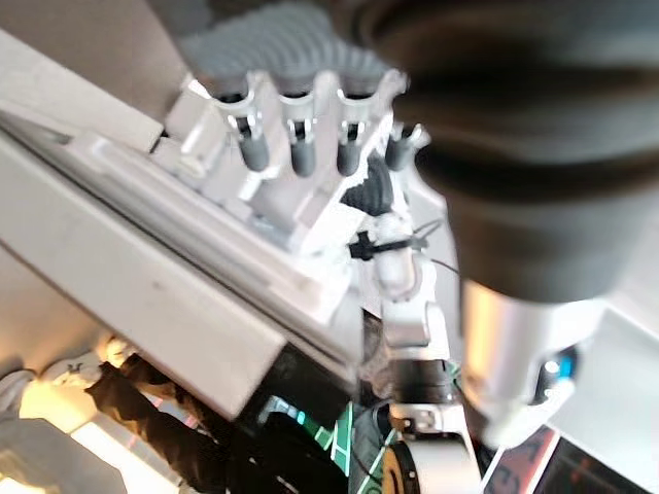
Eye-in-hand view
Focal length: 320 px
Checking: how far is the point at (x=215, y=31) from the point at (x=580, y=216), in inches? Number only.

3.3

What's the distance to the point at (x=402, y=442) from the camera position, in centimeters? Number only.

27.3

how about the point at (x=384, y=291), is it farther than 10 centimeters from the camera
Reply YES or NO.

YES

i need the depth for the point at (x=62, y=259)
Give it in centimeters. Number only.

15.9

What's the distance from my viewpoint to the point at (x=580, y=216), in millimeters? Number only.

57

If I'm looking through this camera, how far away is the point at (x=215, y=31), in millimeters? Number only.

71

